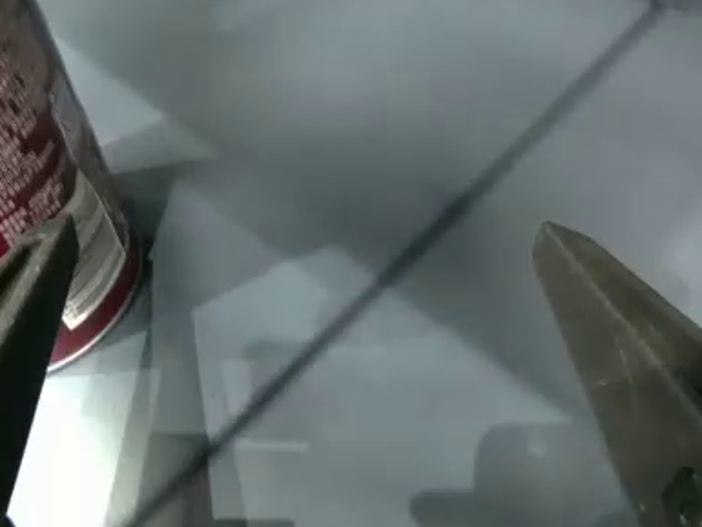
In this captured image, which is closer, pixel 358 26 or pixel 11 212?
pixel 11 212

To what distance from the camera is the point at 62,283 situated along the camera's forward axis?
0.351 feet

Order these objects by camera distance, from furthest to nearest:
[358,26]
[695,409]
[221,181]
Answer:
[358,26] > [221,181] > [695,409]

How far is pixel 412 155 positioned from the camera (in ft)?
0.724

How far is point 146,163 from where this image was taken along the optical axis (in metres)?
0.210

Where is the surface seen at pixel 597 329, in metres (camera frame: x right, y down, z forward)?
(0.039, 0.011, 0.104)

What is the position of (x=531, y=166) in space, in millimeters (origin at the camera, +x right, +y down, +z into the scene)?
(62, -34, 222)

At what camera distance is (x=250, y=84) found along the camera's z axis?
0.239 m

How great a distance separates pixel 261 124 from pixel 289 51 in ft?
0.155

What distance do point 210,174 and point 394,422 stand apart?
0.107m

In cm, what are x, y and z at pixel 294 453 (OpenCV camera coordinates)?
(-1.5, 4.9, 15.3)

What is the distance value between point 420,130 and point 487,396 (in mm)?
106

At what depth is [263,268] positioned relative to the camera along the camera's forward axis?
187 millimetres

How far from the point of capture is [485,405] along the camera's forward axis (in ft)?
0.546

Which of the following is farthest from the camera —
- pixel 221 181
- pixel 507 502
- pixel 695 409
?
pixel 221 181

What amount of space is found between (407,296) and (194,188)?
0.082 m

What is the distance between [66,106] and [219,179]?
8.2 centimetres

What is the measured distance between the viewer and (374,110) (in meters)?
0.234

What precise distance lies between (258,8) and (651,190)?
0.180 metres

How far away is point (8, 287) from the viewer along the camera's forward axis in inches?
3.60

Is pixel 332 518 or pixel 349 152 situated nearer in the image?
pixel 332 518

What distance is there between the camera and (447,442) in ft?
0.523
